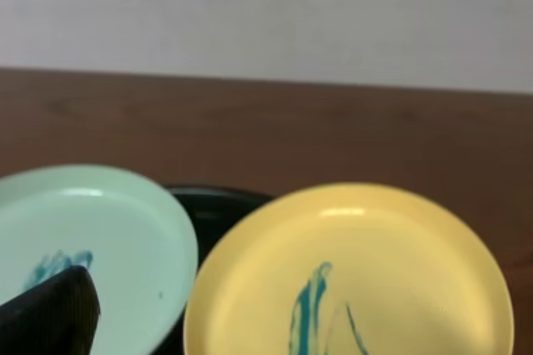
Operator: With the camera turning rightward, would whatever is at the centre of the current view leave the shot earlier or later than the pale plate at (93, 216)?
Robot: later
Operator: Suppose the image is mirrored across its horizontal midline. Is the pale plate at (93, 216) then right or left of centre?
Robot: left
